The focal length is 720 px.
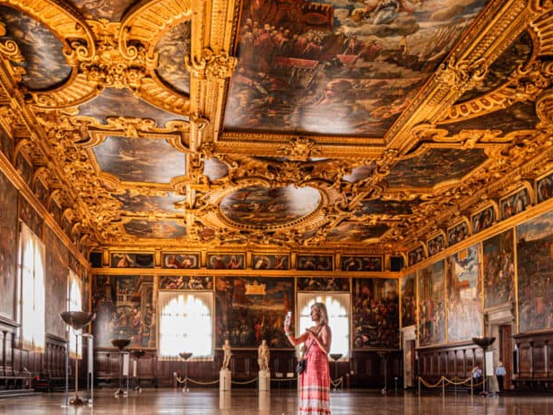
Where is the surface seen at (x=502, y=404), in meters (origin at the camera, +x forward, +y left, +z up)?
(16.27, -5.19, -4.53)

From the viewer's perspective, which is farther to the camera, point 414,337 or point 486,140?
point 414,337

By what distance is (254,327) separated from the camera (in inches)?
1528

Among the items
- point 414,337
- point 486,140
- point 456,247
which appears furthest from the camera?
point 414,337

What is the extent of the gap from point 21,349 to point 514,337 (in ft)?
53.5

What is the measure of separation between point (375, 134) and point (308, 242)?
17.7 m

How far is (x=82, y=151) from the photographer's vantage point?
22.8 meters

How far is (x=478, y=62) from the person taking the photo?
15.6 metres

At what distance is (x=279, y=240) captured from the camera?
37.6m

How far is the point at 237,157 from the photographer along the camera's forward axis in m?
22.6

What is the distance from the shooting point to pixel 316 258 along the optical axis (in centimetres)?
3993

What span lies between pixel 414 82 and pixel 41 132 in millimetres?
10738

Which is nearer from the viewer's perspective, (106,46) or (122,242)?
(106,46)

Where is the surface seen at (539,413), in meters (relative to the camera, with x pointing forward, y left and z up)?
(12.16, -4.51, -3.54)

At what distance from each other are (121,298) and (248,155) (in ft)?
62.1

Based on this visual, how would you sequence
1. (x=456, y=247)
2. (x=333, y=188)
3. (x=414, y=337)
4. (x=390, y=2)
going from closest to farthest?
(x=390, y=2) < (x=333, y=188) < (x=456, y=247) < (x=414, y=337)

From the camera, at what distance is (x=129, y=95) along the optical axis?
59.1ft

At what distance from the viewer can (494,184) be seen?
26108 mm

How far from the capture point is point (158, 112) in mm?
19166

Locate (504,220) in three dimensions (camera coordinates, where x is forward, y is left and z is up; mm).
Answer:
(26465, -8441, -465)

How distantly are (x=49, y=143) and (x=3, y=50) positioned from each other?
6.58m

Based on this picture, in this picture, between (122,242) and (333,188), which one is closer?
(333,188)

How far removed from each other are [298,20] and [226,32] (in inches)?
57.0
